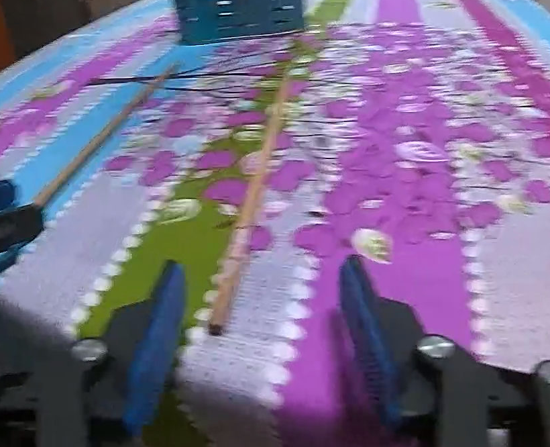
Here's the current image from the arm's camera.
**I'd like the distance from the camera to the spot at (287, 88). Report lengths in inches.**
11.3

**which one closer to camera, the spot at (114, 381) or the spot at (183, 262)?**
spot at (114, 381)

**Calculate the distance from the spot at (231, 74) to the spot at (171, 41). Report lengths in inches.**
6.7

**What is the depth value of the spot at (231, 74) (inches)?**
12.7

